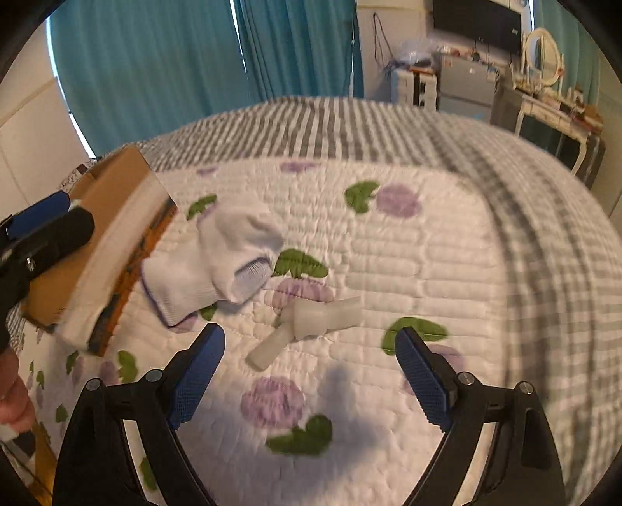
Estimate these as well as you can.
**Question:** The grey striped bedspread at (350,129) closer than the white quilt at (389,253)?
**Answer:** nope

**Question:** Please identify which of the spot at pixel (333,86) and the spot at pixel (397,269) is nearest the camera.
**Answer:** the spot at pixel (397,269)

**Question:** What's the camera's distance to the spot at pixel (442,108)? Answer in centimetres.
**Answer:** approx. 112.4 cm

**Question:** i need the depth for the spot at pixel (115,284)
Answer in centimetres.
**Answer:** approx. 18.9 cm

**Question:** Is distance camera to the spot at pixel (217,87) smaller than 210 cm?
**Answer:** yep

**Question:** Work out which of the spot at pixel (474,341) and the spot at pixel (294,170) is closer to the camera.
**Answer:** the spot at pixel (474,341)

